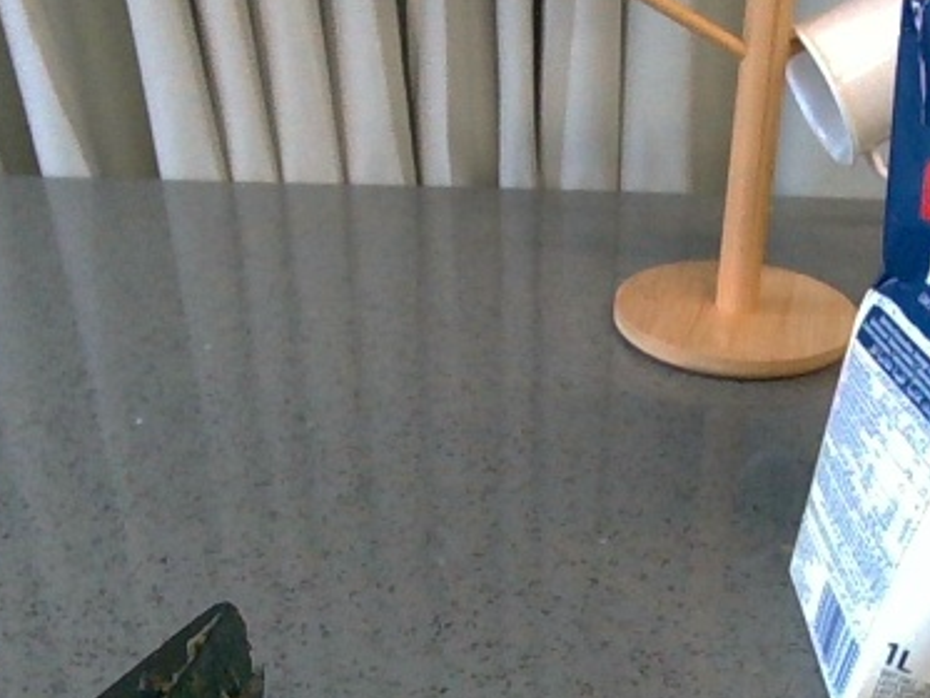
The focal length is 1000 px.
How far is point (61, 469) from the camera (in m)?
0.394
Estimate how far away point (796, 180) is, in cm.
72.2
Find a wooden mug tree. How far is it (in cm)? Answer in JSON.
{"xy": [729, 317], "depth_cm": 50.7}
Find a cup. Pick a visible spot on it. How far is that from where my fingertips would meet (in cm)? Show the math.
Where the fingertips would meet: pixel (647, 618), depth ≈ 10.2 cm
Cup: pixel (841, 81), depth ≈ 43.1 cm
Ahead = object depth - fingertip depth = 43.1 - 10.2 = 32.9 cm
Right of the fingertips ≈ 11.3 cm
Down from the fingertips ≈ -16.4 cm
Total distance = √(ahead² + right² + down²) = √(32.9² + 11.3² + (-16.4)²) = 38.5 cm
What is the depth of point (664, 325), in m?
0.498
